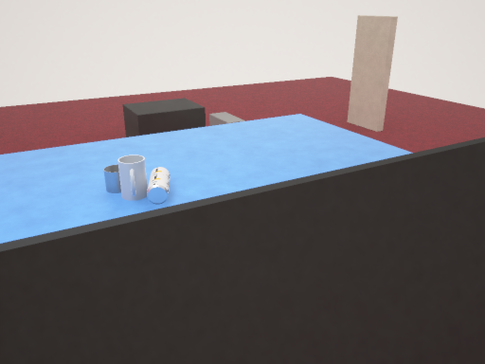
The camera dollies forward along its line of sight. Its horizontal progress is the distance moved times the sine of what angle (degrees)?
68°.

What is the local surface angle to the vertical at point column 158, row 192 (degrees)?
1°.

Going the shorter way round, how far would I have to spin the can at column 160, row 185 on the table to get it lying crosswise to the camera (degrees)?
83°.

